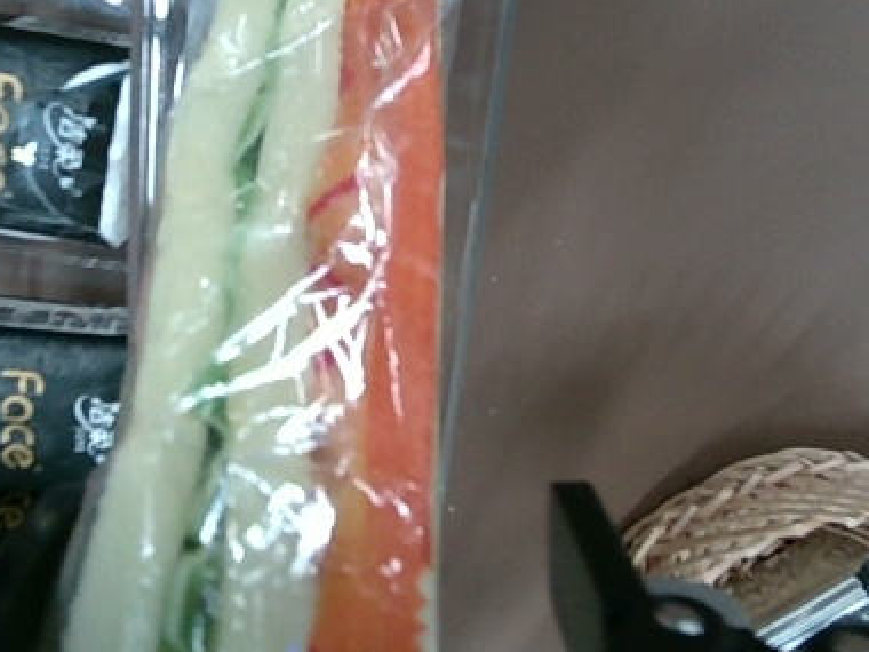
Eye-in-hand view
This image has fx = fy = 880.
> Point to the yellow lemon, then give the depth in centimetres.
I can't spot any yellow lemon.
> Determine the left-right offset of the sandwich at pixel (270, 401) from the fingertips. Use a full sentence.
Laterally, the sandwich at pixel (270, 401) lies away from the gripper tips by 0.7 centimeters to the left.
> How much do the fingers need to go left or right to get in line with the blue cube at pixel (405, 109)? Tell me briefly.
The camera can't see the blue cube from here.
